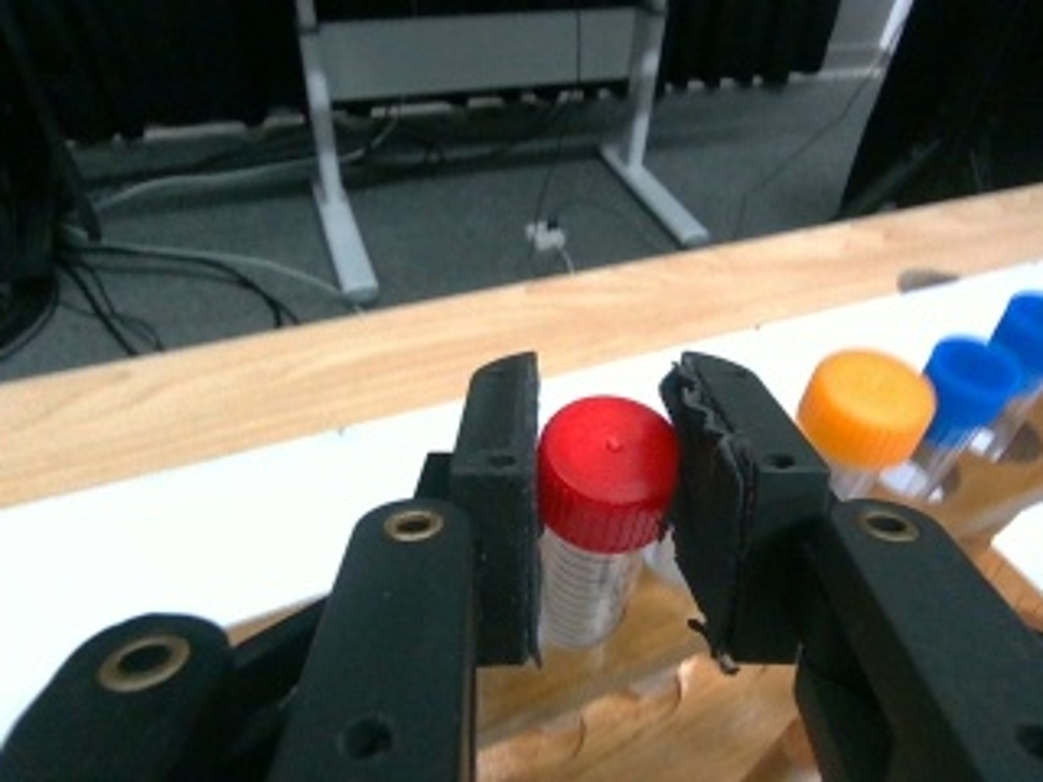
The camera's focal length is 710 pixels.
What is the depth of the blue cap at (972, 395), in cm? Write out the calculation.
Physical size ~ 1.7 cm
Edge pixels: (972, 340), (972, 428)
Apparent size = 428 - 340 = 88 px
Distance = focal length * physical size / apparent size = 710 * 1.7 / 88 = 13.7 cm
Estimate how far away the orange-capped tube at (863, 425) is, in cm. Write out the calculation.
Physical size ~ 2.0 cm
Edge pixels: (803, 395), (911, 449)
Apparent size = sqrt((911 - 803)**2 + (449 - 395)**2) = 121 px
Distance = focal length * physical size / apparent size = 710 * 2.0 / 121 = 11.7 cm
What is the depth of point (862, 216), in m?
1.45
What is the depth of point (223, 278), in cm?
140.5
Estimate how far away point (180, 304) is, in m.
1.33
